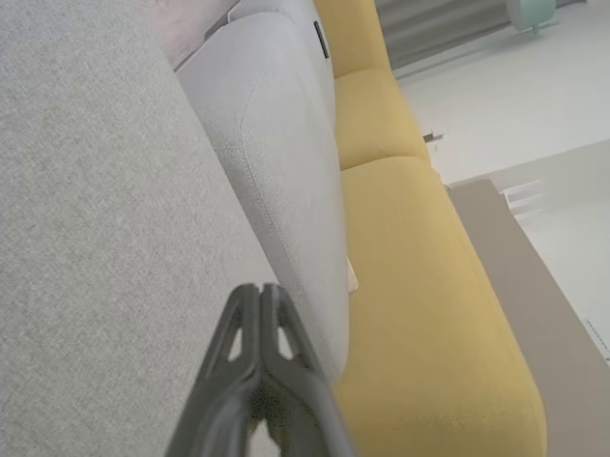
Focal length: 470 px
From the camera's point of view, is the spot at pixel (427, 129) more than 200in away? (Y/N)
N
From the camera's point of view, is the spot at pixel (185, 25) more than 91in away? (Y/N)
N
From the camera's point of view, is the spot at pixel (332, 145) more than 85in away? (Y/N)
N
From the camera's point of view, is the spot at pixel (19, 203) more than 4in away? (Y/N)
Y
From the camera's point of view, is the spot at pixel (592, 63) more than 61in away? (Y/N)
Y
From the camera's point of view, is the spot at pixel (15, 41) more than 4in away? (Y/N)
Y
